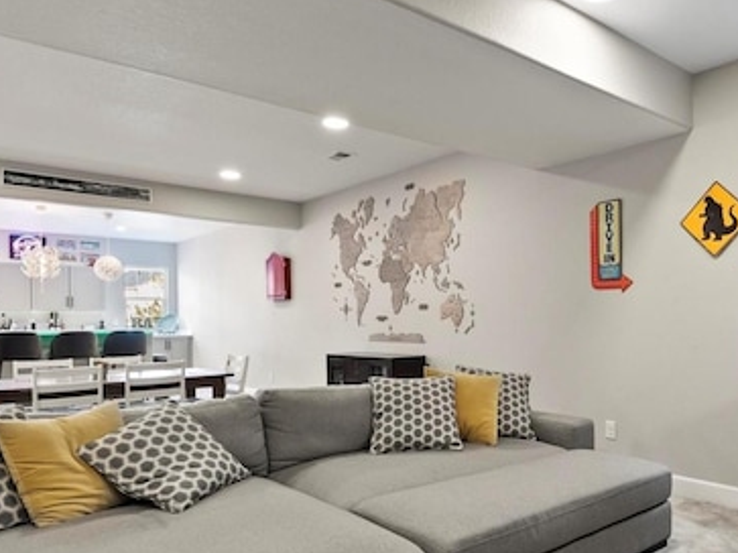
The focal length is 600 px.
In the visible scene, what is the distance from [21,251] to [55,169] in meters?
4.31

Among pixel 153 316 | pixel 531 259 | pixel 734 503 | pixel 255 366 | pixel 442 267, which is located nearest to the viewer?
pixel 734 503

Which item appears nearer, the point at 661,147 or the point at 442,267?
the point at 661,147

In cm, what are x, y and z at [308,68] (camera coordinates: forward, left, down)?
(286, 25, -92)

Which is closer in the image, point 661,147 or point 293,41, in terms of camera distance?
point 293,41

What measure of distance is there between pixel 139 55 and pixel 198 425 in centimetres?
158

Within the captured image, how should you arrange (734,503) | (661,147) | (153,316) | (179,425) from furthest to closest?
(153,316), (661,147), (734,503), (179,425)

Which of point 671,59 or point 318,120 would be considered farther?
point 318,120

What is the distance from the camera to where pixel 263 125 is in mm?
4600

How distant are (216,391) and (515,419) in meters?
2.86

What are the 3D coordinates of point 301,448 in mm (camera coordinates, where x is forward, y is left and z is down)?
(2888, 307, 839)

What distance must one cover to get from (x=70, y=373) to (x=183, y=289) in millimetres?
6205

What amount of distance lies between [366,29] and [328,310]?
4579mm

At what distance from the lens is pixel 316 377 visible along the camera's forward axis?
695 centimetres

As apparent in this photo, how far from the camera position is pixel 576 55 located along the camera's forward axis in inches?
110

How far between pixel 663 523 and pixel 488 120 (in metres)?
2.30

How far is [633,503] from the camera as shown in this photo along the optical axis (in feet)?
7.80

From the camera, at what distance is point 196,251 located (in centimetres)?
1002

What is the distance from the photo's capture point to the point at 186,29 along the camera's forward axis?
8.34ft

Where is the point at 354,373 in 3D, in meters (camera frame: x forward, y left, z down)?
(5.51, 0.10, 0.91)

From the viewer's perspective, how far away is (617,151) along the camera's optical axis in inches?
151

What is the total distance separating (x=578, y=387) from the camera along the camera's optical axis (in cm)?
399

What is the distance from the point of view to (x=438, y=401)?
311 cm
